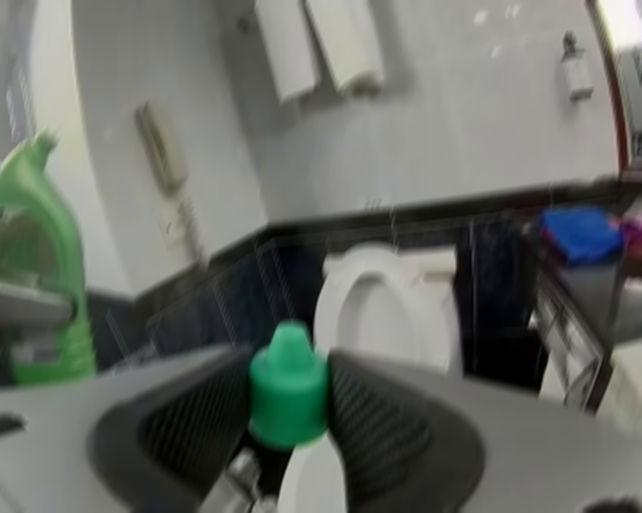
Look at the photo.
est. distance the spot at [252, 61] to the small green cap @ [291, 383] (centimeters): 101.0
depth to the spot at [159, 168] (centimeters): 55.1
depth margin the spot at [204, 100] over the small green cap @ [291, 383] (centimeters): 60.3
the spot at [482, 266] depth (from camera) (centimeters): 78.5
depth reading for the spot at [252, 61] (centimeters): 76.7
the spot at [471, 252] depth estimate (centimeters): 78.2
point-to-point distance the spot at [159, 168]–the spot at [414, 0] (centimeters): 83.9
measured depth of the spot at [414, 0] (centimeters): 54.2
